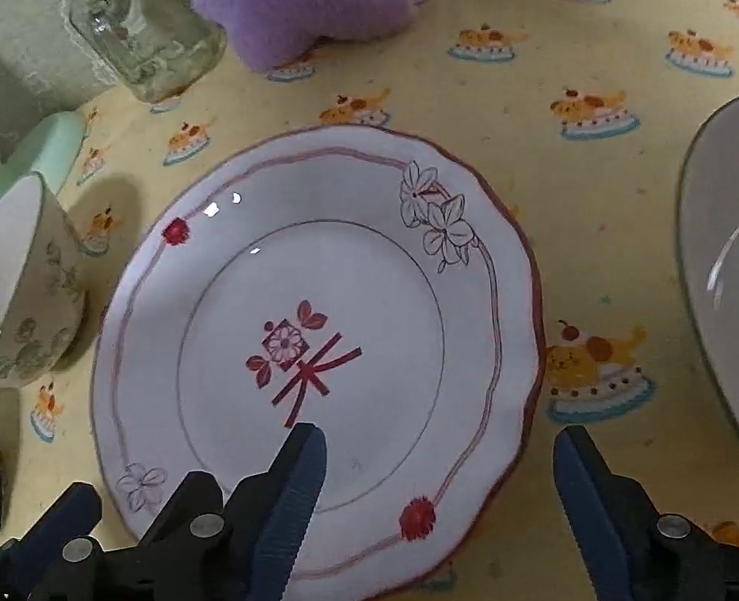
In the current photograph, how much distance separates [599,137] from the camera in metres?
0.172

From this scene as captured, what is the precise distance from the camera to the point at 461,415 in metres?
0.127

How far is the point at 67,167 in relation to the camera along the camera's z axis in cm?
32.9

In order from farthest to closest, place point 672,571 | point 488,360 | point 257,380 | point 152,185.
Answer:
point 152,185
point 257,380
point 488,360
point 672,571

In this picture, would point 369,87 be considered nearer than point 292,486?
No

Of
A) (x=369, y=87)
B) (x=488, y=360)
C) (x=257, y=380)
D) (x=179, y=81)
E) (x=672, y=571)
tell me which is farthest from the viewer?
(x=179, y=81)

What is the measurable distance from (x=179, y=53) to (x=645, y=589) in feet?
1.192

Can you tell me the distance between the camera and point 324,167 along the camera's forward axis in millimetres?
179

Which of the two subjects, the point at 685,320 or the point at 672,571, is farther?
the point at 685,320

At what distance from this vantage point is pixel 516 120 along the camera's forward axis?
0.621ft

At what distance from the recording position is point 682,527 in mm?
63

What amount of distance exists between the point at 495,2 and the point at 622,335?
0.214 m

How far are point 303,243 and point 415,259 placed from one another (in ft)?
0.164

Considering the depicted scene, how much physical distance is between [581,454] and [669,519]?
26 mm

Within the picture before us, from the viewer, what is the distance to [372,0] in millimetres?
220

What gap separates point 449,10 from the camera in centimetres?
24.0

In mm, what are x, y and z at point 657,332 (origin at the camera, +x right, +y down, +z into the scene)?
(97, 10, 136)

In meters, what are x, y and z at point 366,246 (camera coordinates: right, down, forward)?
(-0.001, -0.020, 0.178)

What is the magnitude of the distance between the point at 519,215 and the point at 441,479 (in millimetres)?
104

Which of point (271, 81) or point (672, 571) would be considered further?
point (271, 81)

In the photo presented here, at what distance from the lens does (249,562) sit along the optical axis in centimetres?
7.0

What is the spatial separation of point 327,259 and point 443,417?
0.260 ft

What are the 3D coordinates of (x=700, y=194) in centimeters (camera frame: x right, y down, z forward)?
(7.3, -2.5, 8.3)
